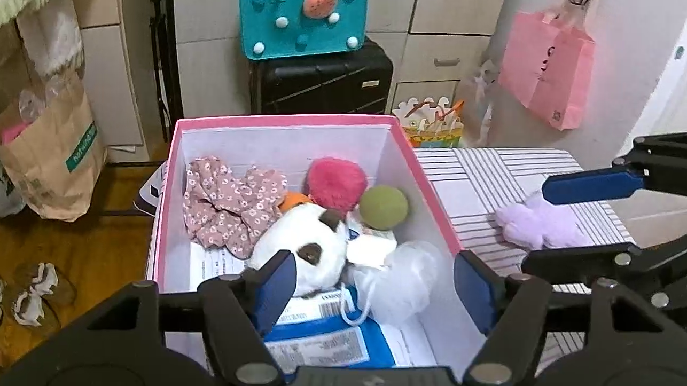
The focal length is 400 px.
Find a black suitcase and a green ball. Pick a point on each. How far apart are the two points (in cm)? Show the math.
Black suitcase: at (321, 81), depth: about 93.8 cm
Green ball: at (384, 205), depth: about 34.3 cm
Gap in the image plane: about 26.7 cm
Depth gap = 93.8 - 34.3 = 59.5 cm
Distance = sqrt(gap in the image plane^2 + depth gap^2) = sqrt(26.7^2 + 59.5^2) = 65.2 cm
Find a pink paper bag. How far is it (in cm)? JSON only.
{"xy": [548, 65], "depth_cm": 100.5}
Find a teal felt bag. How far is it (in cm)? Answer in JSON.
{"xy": [303, 7], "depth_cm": 82.4}
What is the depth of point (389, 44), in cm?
120.5
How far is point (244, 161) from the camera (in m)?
0.363
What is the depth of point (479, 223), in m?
0.444
